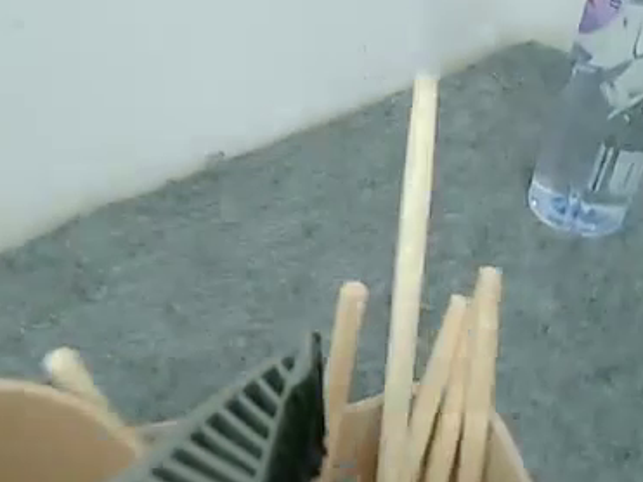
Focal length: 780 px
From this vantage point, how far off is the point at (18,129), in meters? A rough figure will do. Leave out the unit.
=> 0.41
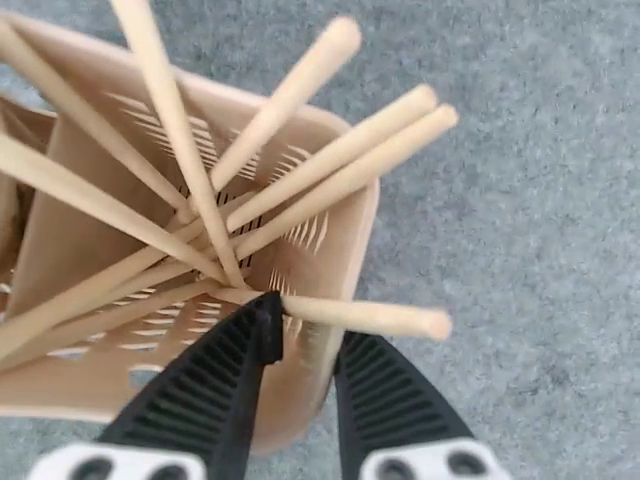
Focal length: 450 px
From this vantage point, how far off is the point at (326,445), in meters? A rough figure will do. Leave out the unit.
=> 0.26
